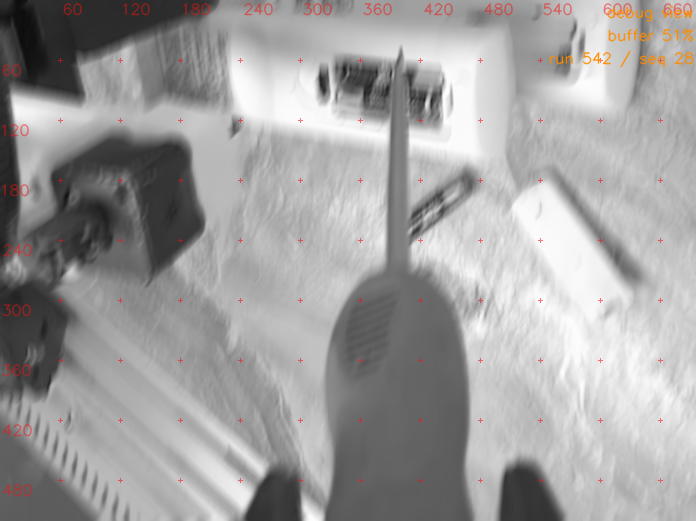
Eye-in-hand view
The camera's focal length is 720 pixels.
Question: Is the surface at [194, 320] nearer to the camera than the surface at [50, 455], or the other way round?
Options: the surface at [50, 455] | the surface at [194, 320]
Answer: the surface at [194, 320]

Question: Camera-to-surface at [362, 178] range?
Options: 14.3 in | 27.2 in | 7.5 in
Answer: 14.3 in

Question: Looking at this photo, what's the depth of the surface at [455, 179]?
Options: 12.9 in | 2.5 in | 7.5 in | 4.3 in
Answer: 12.9 in

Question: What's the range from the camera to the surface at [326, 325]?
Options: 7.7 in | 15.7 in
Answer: 15.7 in

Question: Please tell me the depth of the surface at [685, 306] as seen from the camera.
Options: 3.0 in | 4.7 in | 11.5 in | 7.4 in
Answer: 11.5 in

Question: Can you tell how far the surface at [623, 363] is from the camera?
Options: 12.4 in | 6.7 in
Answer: 12.4 in

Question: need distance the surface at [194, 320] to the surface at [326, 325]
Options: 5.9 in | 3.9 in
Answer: 3.9 in

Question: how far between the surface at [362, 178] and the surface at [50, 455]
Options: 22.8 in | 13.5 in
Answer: 13.5 in

